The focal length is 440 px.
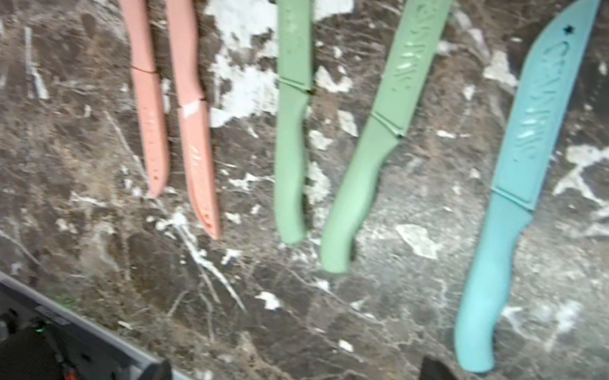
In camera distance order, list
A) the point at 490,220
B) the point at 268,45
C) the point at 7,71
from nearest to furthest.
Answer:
the point at 490,220
the point at 268,45
the point at 7,71

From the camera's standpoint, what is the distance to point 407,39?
203 millimetres

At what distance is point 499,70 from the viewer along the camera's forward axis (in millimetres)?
195

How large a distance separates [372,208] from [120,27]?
0.204 metres

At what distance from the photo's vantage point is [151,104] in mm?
291

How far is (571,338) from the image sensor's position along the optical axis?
0.217 m

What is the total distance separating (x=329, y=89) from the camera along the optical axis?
23.4 centimetres

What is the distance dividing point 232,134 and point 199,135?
2.2 centimetres

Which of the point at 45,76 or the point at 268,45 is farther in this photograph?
the point at 45,76

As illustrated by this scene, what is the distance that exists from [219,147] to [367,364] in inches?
5.99

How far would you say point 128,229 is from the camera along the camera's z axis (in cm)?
34.7

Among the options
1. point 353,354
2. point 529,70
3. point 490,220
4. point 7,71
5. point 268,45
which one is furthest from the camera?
point 7,71

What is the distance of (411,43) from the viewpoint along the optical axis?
203 mm

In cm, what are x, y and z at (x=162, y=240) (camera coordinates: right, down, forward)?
(-10.6, 3.4, 33.2)

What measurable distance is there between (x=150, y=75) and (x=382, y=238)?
0.175m

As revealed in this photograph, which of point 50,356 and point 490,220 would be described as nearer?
point 490,220

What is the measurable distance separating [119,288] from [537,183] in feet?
1.054

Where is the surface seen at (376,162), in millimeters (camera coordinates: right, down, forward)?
(37, -14, 227)

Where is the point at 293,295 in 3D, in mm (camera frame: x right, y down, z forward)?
(-7, 60, 288)

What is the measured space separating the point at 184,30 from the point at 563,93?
20.2cm

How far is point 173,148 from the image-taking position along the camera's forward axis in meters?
0.301

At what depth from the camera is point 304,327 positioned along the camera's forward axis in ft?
0.956

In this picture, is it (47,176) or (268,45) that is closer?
(268,45)
